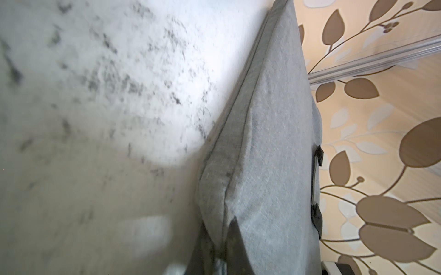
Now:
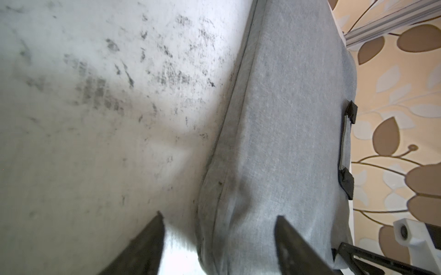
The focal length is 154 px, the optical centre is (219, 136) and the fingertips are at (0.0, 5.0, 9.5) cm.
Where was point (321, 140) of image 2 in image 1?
[303, 170]
